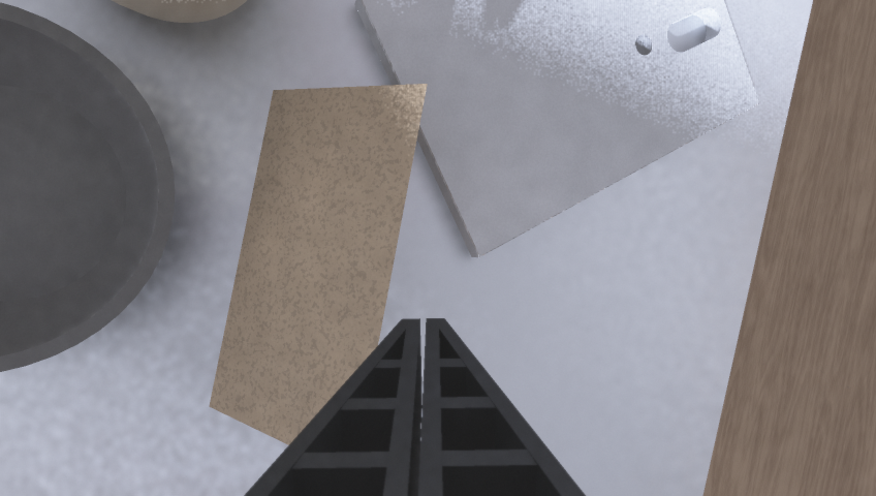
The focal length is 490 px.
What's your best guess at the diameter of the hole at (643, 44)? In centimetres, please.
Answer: 1
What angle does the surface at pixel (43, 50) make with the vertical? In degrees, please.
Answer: 30
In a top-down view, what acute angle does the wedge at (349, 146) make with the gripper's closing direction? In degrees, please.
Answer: 78
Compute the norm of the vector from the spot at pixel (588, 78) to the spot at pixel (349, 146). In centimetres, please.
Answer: 11
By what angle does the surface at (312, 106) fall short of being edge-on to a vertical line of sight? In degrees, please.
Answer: 42
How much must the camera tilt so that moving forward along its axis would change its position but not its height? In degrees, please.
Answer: 72
